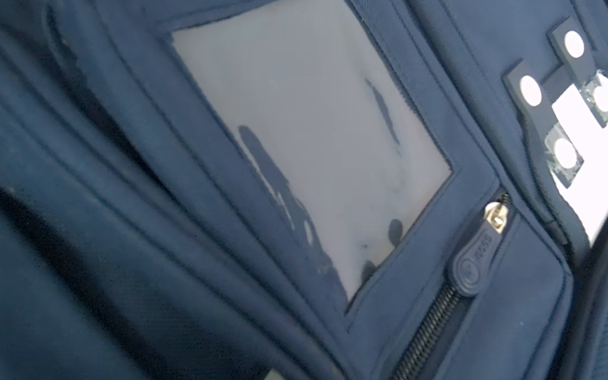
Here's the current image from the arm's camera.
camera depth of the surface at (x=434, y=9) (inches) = 5.6
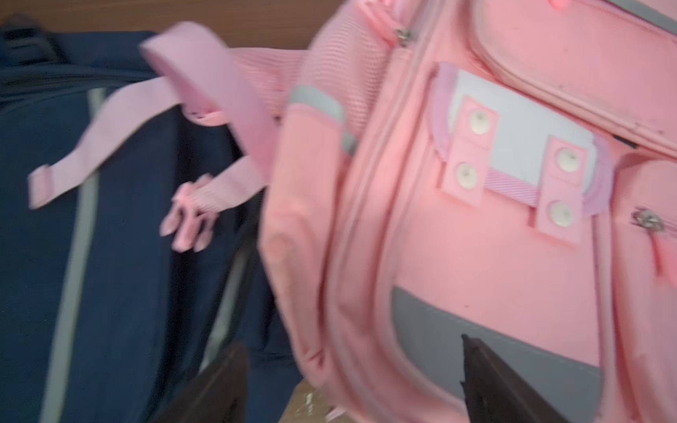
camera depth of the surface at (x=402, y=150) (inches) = 6.0
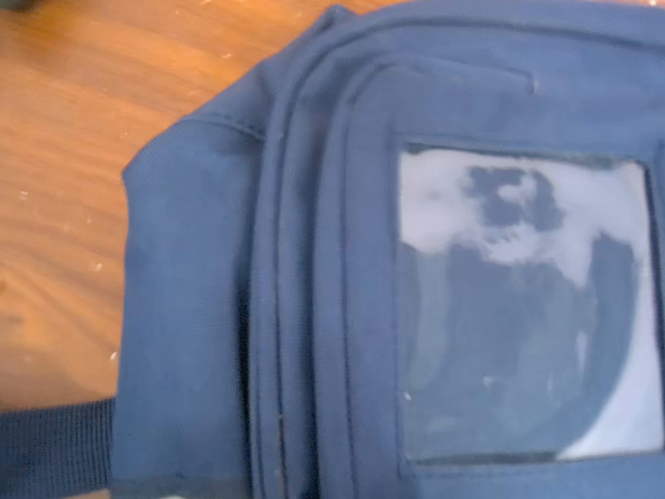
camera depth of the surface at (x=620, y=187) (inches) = 5.0
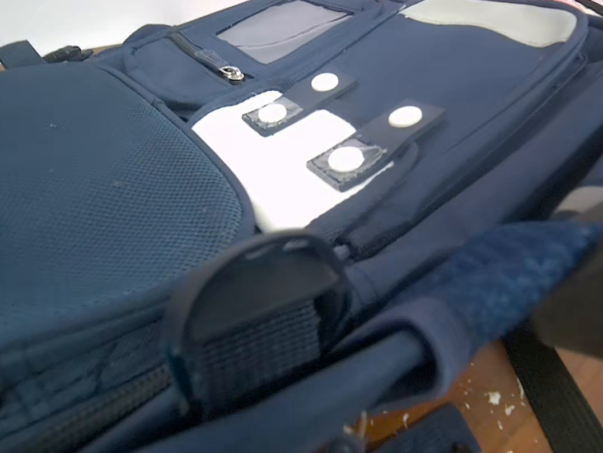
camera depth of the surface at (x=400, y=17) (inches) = 9.7
